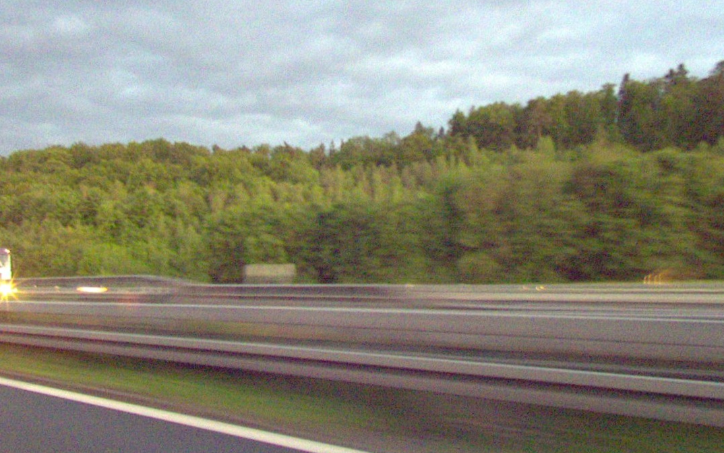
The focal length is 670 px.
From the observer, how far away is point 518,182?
78946mm

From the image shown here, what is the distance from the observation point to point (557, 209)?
73127 millimetres

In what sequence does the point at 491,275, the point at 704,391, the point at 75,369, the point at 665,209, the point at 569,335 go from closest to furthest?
the point at 704,391
the point at 569,335
the point at 75,369
the point at 665,209
the point at 491,275

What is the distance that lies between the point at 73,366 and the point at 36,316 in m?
2.38

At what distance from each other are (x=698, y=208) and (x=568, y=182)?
13.3 meters

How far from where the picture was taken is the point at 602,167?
265 ft

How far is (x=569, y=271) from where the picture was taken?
78061mm

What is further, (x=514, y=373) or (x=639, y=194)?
(x=639, y=194)

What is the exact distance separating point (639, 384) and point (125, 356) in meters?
7.01

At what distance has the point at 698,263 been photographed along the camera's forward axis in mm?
74454

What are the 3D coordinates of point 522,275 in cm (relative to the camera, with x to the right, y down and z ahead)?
(1771, 542, 7573)

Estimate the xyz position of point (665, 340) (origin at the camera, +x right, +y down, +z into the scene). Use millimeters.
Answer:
(2319, 858, 5257)

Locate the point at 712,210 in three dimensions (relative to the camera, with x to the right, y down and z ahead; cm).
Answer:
(4040, -168, 8059)

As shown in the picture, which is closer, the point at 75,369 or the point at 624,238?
the point at 75,369

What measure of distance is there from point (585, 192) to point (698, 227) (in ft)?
39.1

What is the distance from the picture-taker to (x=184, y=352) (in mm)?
8591

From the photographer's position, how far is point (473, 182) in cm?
7764

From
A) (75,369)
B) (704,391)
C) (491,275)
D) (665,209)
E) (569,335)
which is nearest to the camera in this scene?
(704,391)

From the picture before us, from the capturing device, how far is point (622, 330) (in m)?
5.38

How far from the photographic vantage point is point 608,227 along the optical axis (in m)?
71.8

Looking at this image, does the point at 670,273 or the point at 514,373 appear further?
the point at 670,273

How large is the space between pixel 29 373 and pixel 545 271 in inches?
2716

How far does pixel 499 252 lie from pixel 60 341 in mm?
67183
